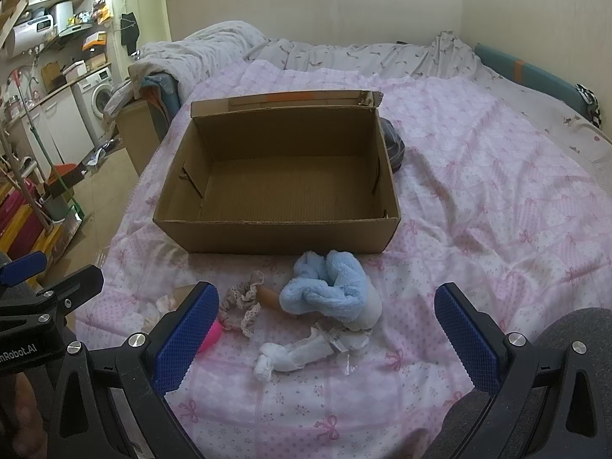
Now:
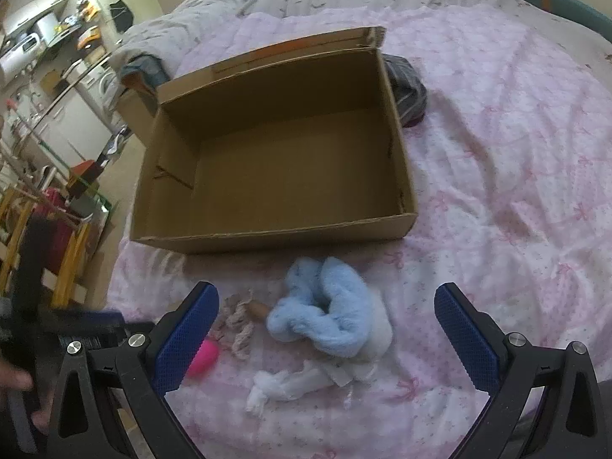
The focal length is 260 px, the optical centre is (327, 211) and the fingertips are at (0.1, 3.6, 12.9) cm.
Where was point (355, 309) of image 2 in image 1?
[357, 280]
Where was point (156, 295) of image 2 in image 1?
[159, 282]
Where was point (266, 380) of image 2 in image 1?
[275, 348]
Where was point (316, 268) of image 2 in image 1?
[320, 259]
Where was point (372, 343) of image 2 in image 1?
[367, 311]
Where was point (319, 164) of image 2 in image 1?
[317, 192]
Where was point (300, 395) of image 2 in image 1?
[303, 364]
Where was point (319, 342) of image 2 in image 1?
[329, 305]
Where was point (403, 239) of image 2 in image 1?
[382, 253]
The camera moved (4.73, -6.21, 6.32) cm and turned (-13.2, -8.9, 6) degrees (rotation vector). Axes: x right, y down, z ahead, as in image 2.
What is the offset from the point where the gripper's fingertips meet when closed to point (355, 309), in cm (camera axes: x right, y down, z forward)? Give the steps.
Match in image 1: (357, 280)
Lens distortion: small
With the camera's turn undone = (357, 280) rotated by (13.2, 8.9, -6) degrees = (401, 214)
Shift in y = 214 - 309 = -95 px
Pixels from centre = 214 - 211 = 3 px
Depth = (focal length · move down - pixels from centre · move ahead) / shift = (260 · (-6.21) - 3 · 6.32) / (-95) = (-1614.6 - 18.96) / (-95) = -1633.56 / (-95) = 17.2 cm
Right of the camera ≈ 1.9 cm
Down from the camera ≈ 6.8 cm
Offset = (right, down, depth) - fingertips = (1.9, 6.8, 17.2) - (0.1, 3.6, 12.9) = (1.8, 3.2, 4.3) cm
If I closed now, would that point be between the fingertips? no
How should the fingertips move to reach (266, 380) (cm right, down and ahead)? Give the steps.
Match in image 1: (275, 348)
Lens distortion: too large to triangulate
Depth by eye ≈ 17.7 cm
Right of the camera ≈ -5.1 cm
Down from the camera ≈ 13.9 cm
Offset = (right, down, depth) - fingertips = (-5.1, 13.9, 17.7) - (0.1, 3.6, 12.9) = (-5.2, 10.3, 4.8) cm
If I closed now, would that point be between the fingertips? no
